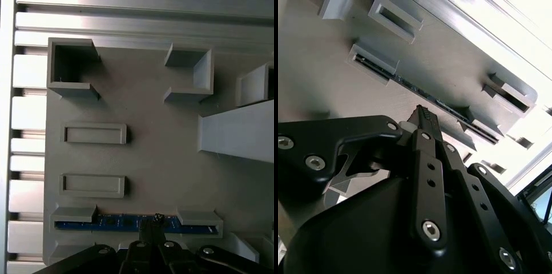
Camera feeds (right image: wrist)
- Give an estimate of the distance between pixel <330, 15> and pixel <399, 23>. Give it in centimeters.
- 4.6 cm
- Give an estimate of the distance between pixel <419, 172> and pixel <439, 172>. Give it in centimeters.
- 1.2 cm
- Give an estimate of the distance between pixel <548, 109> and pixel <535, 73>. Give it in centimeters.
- 4.2 cm
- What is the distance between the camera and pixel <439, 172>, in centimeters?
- 9.7 cm
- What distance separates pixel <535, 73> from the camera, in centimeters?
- 20.0 cm
